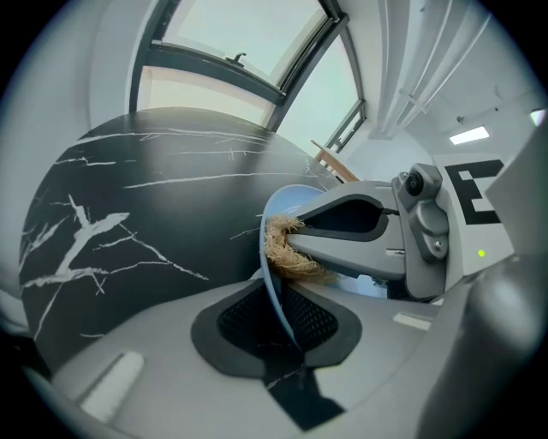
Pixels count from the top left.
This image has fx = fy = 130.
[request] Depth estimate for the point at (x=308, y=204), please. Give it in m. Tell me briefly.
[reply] The estimated depth of the point at (x=308, y=204) from the camera is 0.122m.
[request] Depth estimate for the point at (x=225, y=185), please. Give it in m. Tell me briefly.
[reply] The estimated depth of the point at (x=225, y=185) from the camera is 0.167m.
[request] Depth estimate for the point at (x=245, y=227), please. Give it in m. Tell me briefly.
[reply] The estimated depth of the point at (x=245, y=227) from the camera is 0.140m.
